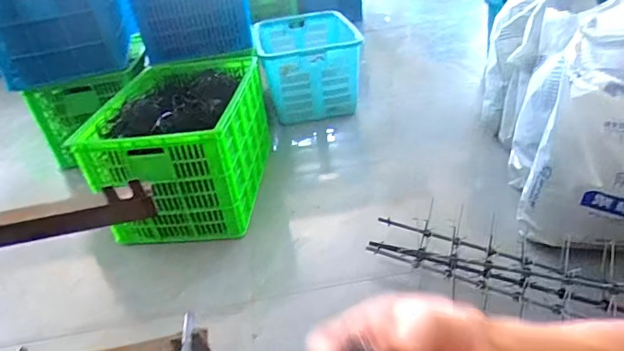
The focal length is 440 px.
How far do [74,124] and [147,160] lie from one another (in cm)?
91.3

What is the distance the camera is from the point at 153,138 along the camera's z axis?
1229 mm

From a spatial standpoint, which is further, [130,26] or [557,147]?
[130,26]

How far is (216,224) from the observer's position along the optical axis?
1398mm

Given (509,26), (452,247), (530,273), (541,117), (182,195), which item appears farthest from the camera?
(509,26)

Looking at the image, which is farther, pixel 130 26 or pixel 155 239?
pixel 130 26

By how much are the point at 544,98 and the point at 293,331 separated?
1.079 meters

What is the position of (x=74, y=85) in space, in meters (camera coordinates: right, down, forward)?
(-0.988, -0.373, 1.837)

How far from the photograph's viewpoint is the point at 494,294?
1.035 meters

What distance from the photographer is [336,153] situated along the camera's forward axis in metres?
2.516

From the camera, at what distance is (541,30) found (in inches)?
60.41

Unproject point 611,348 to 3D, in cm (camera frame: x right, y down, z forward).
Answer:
(21.6, 12.5, 31.9)

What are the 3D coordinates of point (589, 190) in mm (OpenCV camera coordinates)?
(655, 36, 1044)

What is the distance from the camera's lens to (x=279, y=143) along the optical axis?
7.676 ft

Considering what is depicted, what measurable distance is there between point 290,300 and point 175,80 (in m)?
1.207

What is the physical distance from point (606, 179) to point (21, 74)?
2.053m

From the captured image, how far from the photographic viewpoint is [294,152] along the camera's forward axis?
2.388 m

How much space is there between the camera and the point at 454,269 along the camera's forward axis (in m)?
1.084

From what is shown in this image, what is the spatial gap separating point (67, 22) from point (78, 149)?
76.8 cm

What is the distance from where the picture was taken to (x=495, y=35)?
6.107ft

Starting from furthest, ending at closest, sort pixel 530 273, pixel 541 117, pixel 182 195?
pixel 541 117 > pixel 182 195 > pixel 530 273

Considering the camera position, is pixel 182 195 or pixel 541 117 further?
pixel 541 117

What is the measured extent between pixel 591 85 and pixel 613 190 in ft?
0.856
